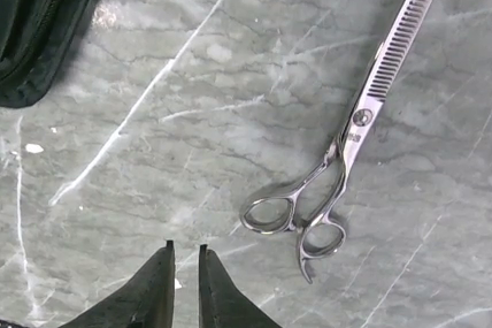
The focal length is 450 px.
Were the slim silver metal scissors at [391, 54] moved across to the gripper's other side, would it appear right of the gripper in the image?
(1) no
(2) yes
1
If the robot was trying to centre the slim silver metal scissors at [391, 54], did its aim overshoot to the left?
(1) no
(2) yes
2
